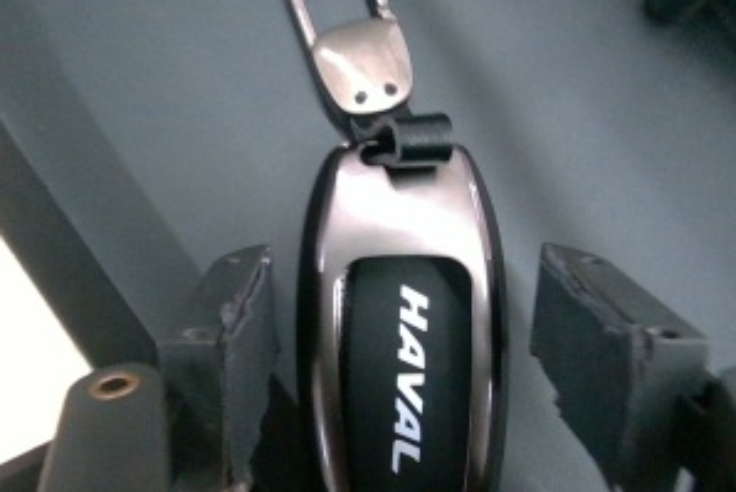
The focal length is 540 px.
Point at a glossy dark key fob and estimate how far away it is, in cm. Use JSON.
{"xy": [401, 312], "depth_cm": 8.9}
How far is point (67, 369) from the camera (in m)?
0.12
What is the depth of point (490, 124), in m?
0.12
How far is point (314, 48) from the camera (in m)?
0.12
